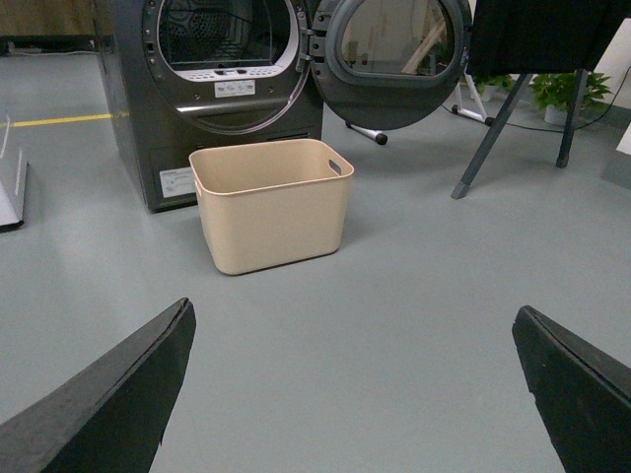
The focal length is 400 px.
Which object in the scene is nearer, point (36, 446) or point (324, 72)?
point (36, 446)

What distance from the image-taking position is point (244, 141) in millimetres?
1203

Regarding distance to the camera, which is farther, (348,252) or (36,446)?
(348,252)

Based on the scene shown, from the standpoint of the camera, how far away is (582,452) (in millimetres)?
77

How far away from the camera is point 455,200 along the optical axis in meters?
1.39

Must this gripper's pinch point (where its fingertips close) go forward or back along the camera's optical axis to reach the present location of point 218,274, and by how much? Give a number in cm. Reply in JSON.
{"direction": "forward", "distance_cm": 89.0}

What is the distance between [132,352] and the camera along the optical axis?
77 millimetres

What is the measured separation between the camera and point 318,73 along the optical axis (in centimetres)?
114.0

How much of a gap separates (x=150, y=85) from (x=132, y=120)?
0.344 feet

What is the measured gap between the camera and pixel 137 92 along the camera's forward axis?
1.01 meters

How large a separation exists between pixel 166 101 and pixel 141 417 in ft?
3.67

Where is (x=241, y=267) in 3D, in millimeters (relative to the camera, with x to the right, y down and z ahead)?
(-184, 63, 979)

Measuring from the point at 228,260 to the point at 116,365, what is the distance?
0.91 metres

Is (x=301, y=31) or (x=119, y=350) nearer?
(x=119, y=350)

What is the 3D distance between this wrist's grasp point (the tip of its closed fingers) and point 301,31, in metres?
1.19

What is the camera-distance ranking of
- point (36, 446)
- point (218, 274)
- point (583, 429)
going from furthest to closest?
point (218, 274) → point (583, 429) → point (36, 446)

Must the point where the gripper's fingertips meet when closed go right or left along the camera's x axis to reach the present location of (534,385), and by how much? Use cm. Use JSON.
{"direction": "right", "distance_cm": 4.4}

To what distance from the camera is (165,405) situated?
87mm

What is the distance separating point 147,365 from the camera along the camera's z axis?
76 millimetres

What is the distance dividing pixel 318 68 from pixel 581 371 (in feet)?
3.86

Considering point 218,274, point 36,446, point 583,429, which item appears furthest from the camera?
point 218,274

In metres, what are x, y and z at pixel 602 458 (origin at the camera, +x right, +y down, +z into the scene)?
(0.053, 0.040, 0.072)

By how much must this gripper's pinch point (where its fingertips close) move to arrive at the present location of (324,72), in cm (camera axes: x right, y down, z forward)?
(1.9, -51.2, 103.2)

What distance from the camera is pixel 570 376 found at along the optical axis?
3.16 inches

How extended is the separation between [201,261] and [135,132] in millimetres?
395

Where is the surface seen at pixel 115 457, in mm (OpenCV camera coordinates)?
(-36, 39, 70)

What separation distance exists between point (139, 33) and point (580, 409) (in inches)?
44.68
